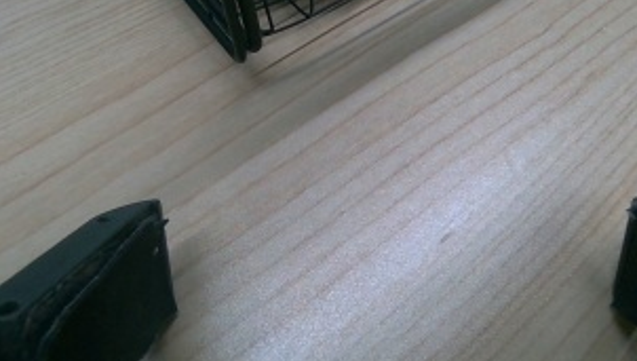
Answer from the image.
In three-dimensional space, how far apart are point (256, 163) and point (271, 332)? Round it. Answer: roughly 4 cm
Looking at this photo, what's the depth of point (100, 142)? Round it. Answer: roughly 12 cm
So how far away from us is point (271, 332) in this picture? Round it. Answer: roughly 9 cm
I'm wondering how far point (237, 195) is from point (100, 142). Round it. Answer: roughly 4 cm
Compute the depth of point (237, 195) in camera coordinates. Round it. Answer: roughly 11 cm
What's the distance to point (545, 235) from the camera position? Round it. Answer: roughly 10 cm
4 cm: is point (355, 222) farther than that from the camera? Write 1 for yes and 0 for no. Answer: 1
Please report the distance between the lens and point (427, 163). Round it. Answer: roughly 11 cm
